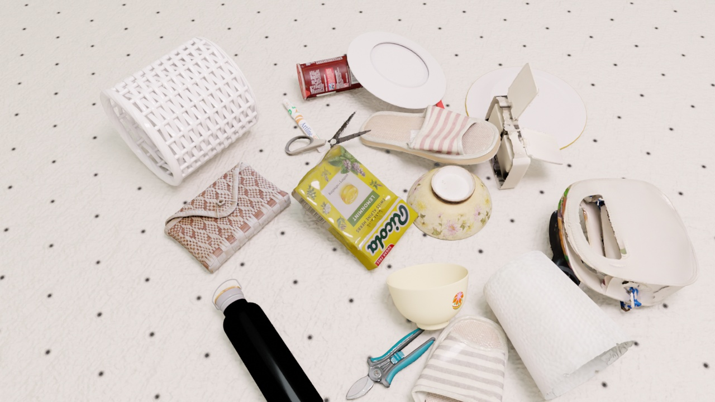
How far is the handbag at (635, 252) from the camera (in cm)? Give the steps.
Edges: (560, 244), (692, 244)
Actual size parallel to the image plane ≈ 19.8 cm
Size in pixels = 692 − 560 = 132 px
Focal length ≈ 510 px
Distance from the camera = focal length × actual size ÷ size in pixels = 510 × 19.8 ÷ 132 = 76.5 cm
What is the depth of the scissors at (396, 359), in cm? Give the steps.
Edges: (349, 400), (422, 329)
Actual size parallel to the image plane ≈ 14.3 cm
Size in pixels = √((422 − 349)² + (400 − 329)²) = 102 px
Distance from the camera = focal length × actual size ÷ size in pixels = 510 × 14.3 ÷ 102 = 71.5 cm
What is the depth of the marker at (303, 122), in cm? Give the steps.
Edges: (284, 99), (314, 140)
Actual size parallel to the image plane ≈ 9.7 cm
Size in pixels = √((314 − 284)² + (140 − 99)²) = 51 px
Distance from the camera = focal length × actual size ÷ size in pixels = 510 × 9.7 ÷ 51 = 97.0 cm
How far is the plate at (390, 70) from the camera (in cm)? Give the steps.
Edges: (348, 46), (444, 94)
Actual size parallel to the image plane ≈ 20.8 cm
Size in pixels = √((444 − 348)² + (94 − 46)²) = 107 px
Distance from the camera = focal length × actual size ÷ size in pixels = 510 × 20.8 ÷ 107 = 99.1 cm
